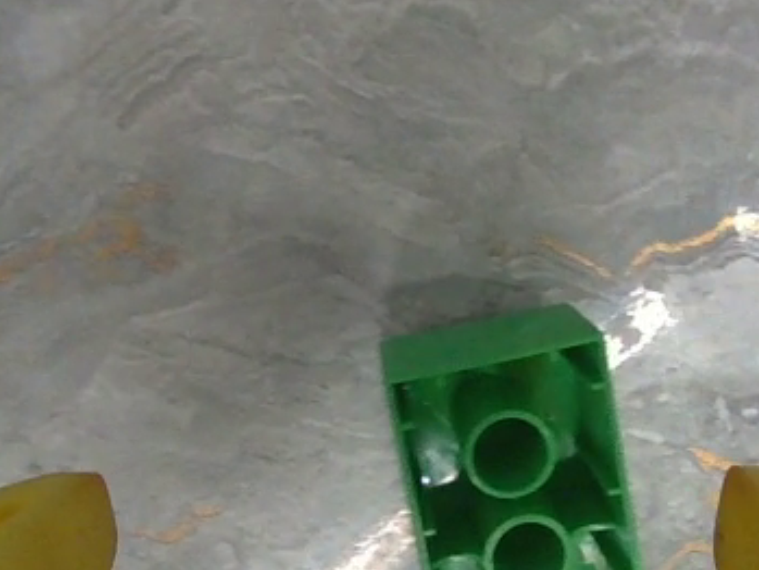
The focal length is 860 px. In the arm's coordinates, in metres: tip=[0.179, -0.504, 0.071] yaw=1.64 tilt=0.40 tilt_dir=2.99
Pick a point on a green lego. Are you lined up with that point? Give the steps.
Green lego: pixel (520, 544)
Spot straight below the gripper: (390, 417)
Gap right in the image ≈ 0.020 m
Gap up in the image ≈ -0.020 m
Image right, in the arm's axes = (cos(yaw), sin(yaw)) = (cos(1.64), sin(1.64)) = (-0.069, 0.998)
Image up, in the arm's axes = (-sin(yaw), cos(yaw)) = (-0.998, -0.069)
Move = gap right × image right + gap up × image up = 0.020 × (-0.069, 0.998) + (-0.020) × (-0.998, -0.069) = (0.019, 0.021) m
Goal = tip + move = (0.179, -0.504) + (0.019, 0.021) = (0.198, -0.483) m
Distance to move = √(0.019² + 0.021²) = 0.028 m
Lined up (within 0.02 m)? 0.028 ≥ 0.02, so no
